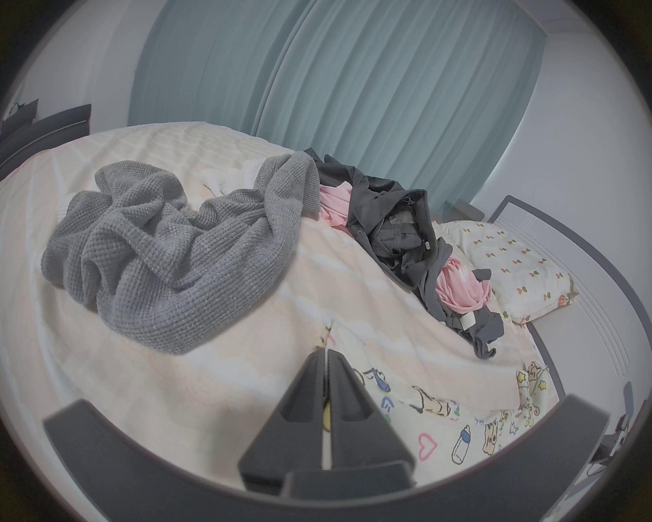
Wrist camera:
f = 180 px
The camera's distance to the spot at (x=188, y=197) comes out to 19.3 cm.
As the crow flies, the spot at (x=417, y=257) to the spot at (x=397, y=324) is 10.6 cm.
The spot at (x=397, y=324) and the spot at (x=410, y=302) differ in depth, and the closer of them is the spot at (x=397, y=324).
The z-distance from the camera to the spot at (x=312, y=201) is 27.1 cm.
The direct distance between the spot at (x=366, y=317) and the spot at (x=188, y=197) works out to 26.8 cm.
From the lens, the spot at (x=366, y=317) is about 17.4 cm away.
